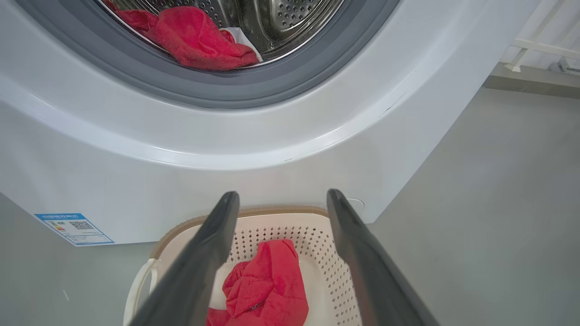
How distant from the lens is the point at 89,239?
0.37 meters

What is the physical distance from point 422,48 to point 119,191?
1.325 ft

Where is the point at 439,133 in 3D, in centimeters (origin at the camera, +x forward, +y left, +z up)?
(30.5, -20.9, 5.8)

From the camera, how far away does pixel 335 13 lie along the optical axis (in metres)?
0.22

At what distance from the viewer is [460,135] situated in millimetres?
854

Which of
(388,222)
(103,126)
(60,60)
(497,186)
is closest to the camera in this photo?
(60,60)

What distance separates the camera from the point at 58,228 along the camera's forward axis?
33.5cm

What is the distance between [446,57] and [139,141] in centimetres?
34.8

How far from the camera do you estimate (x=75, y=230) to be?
34.4 cm

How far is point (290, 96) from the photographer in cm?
24.8

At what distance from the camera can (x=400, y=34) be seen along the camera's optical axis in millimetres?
213

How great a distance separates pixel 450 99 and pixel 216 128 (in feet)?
0.93

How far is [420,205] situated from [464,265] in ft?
0.55

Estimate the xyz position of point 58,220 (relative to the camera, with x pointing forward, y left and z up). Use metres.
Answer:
(0.319, 0.353, -0.070)

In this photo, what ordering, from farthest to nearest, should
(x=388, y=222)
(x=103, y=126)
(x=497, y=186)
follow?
(x=497, y=186) → (x=388, y=222) → (x=103, y=126)

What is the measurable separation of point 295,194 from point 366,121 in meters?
0.16

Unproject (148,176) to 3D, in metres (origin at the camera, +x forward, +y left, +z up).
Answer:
(0.279, 0.182, -0.003)

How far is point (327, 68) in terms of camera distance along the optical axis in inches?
8.97

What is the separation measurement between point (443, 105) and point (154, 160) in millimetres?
359

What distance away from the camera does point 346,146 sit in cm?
29.4

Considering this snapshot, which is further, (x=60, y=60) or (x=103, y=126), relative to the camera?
(x=103, y=126)

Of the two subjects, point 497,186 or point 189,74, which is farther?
point 497,186

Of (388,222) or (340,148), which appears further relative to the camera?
(388,222)
